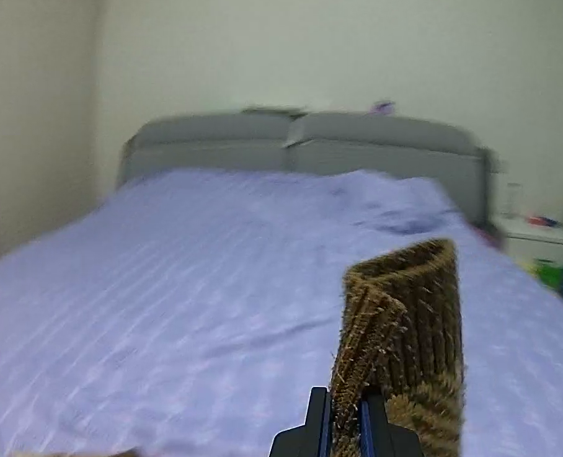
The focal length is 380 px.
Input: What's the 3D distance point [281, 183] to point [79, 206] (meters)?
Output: about 1.45 metres
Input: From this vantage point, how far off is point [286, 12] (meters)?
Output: about 1.93 metres
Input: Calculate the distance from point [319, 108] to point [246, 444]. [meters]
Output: about 1.87 metres
